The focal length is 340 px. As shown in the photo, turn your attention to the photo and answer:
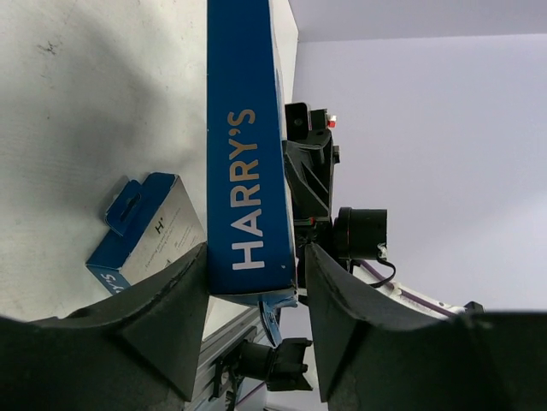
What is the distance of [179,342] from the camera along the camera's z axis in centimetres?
9.5

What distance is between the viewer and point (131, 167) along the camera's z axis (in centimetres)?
31.4

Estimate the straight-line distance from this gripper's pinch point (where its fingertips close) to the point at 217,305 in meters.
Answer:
0.421

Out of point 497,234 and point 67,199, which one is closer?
point 67,199

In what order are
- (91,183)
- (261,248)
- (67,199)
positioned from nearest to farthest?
(261,248)
(67,199)
(91,183)

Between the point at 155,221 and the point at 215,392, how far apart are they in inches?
15.03

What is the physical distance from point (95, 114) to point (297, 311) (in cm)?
79.7

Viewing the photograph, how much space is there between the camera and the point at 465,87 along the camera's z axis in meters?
0.847

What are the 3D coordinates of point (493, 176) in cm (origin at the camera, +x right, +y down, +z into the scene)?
(54.7, -8.0, 82.0)

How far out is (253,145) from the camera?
147mm

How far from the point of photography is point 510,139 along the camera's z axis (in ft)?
2.667

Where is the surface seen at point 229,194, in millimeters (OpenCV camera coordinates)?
(-18, -6, 141)

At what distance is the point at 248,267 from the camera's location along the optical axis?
0.132 m

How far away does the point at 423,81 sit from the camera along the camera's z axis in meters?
0.876

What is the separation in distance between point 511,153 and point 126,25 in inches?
34.73

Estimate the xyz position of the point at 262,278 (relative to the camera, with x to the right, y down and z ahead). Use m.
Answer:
(-0.003, 0.027, 0.130)

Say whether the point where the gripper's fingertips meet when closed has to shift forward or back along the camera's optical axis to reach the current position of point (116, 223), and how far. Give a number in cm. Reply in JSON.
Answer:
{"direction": "forward", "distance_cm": 13.1}

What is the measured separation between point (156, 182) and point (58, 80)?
4.70 inches

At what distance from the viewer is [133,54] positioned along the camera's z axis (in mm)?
302

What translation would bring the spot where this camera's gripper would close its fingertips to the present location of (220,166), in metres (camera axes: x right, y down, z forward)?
(-0.017, -0.036, -0.004)

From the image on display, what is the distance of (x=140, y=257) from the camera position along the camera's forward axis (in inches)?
11.19

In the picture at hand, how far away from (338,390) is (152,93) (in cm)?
33.0

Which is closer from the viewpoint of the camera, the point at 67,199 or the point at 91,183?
the point at 67,199

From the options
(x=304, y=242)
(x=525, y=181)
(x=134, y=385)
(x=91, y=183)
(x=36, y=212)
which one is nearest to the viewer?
(x=134, y=385)

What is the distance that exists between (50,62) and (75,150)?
0.201ft

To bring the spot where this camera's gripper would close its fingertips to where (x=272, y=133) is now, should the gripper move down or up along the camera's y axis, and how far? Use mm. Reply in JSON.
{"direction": "up", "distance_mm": 50}

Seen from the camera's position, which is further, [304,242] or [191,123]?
[191,123]
